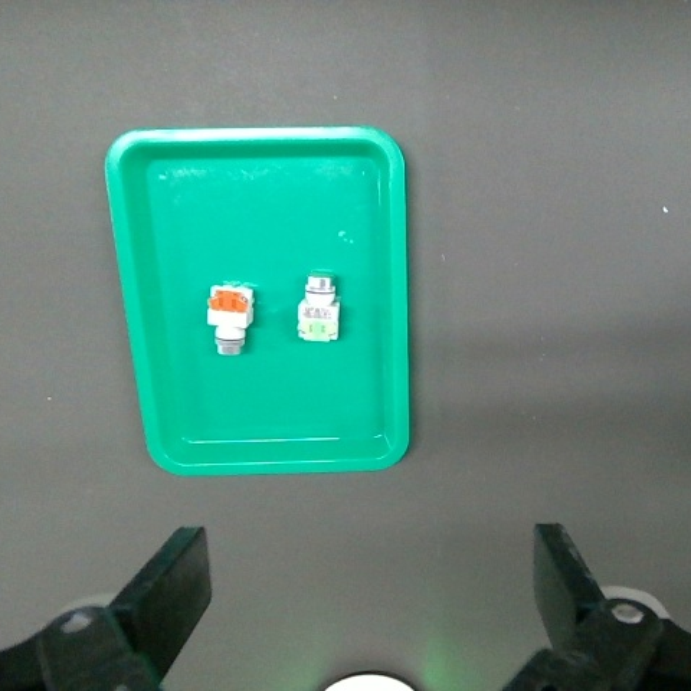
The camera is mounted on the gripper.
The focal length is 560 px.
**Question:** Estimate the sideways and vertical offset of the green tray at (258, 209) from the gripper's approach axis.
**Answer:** 133 mm to the left, 164 mm up

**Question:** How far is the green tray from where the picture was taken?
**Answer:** roughly 526 mm

